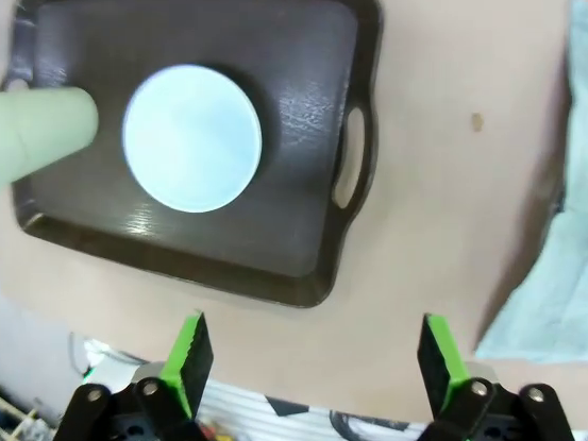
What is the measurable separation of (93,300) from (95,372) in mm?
252

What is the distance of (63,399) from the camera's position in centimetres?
207.3

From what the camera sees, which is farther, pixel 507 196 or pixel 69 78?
pixel 69 78

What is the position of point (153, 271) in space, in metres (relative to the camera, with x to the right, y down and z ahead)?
(-0.142, 0.051, 0.370)

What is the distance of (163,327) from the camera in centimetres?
43.3

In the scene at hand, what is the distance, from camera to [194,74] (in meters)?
0.26

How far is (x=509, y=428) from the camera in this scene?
0.278 feet

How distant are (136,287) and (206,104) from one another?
9.82 inches

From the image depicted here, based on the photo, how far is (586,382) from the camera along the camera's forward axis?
0.36 m

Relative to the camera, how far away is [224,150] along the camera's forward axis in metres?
0.28

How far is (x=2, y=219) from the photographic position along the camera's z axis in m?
0.43

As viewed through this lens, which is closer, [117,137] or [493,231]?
[493,231]

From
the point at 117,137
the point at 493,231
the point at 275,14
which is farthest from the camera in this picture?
the point at 117,137

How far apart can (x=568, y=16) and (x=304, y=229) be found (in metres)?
0.31

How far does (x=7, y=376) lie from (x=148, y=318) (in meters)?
2.88

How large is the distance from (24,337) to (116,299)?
2.18m

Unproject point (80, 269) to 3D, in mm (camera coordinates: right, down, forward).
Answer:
(-267, 60, 429)

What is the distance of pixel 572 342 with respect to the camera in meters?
0.32

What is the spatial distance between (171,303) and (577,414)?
0.56 metres

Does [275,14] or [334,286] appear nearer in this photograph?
[275,14]

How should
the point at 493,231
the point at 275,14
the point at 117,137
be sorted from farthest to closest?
the point at 117,137
the point at 493,231
the point at 275,14

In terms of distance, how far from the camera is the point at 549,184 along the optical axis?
11.58 inches

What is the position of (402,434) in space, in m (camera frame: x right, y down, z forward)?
(0.198, 0.397, 0.620)
